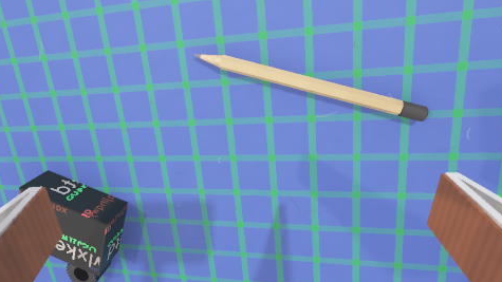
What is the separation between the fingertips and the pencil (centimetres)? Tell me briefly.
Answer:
About 11.5 centimeters from the pencil.
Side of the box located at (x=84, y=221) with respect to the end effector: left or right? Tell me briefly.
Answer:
Left.
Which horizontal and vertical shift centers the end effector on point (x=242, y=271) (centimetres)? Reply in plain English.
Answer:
Needs 0.8 centimeters to the right and 15.3 centimeters down to point at point (x=242, y=271).
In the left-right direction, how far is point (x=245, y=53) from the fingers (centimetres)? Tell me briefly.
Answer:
Maybe 0.7 centimeters to the right.
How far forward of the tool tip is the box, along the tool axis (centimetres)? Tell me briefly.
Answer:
10.1 centimeters forward.
